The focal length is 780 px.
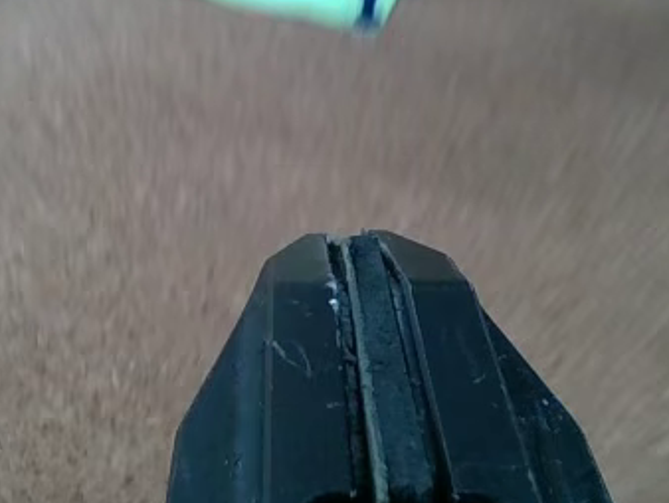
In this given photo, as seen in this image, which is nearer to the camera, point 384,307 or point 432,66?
point 384,307

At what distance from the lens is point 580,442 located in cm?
6.7

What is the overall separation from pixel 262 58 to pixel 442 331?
15.9cm

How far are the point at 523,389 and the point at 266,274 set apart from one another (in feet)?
0.091

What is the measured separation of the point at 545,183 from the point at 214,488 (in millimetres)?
150

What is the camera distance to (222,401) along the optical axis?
6.9 cm

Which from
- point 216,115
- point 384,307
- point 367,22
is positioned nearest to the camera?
point 384,307

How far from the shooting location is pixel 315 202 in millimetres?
184

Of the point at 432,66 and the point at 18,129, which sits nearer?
the point at 18,129

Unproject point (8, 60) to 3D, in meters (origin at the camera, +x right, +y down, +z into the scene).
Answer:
(-0.090, -0.053, 0.207)

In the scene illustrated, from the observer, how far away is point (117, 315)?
160 millimetres

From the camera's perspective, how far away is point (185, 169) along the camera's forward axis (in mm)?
187

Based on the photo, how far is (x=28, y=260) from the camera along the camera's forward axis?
0.545ft

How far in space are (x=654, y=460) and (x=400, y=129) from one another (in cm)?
9.6

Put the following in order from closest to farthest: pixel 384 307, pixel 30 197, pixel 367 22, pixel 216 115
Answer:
pixel 384 307 → pixel 30 197 → pixel 216 115 → pixel 367 22

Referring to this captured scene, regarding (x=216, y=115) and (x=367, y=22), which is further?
(x=367, y=22)

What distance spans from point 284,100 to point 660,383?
111 millimetres

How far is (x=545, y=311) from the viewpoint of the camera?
0.170 meters

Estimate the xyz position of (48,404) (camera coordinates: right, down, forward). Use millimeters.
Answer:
(-54, 29, 146)

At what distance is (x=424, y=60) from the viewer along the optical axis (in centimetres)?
22.1

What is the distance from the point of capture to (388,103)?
20.8cm

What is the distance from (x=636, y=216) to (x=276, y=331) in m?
0.142

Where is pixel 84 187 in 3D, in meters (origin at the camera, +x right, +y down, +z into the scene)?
(-0.059, -0.015, 0.181)
